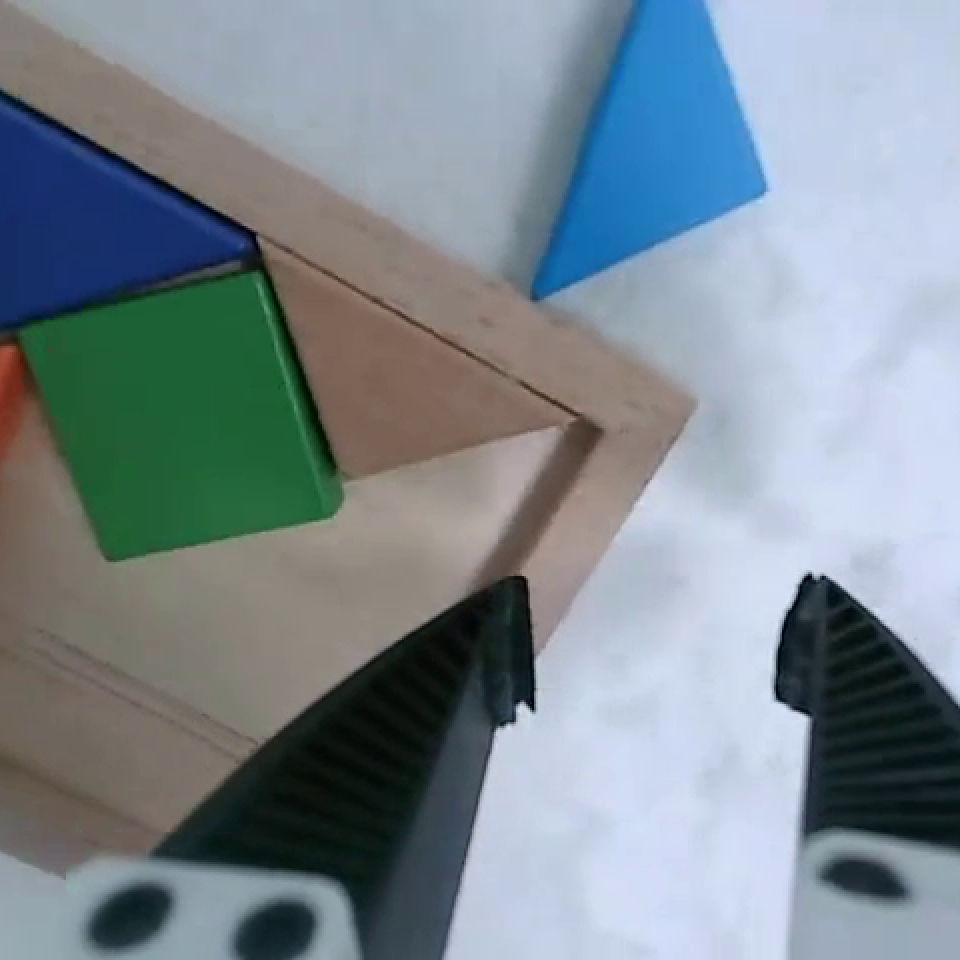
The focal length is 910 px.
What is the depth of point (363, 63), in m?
0.128
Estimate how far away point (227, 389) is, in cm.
12.8
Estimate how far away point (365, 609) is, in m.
0.149
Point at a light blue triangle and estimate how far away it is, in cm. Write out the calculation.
Pixel: (655, 141)
Edges: (587, 137), (756, 197)
Span in the image = √((756 - 587)² + (197 - 137)²) = 179 px
Actual span ≈ 2.4 cm
Depth = focal length · actual span / span in the image = 910 · 2.4 / 179 = 12.2 cm
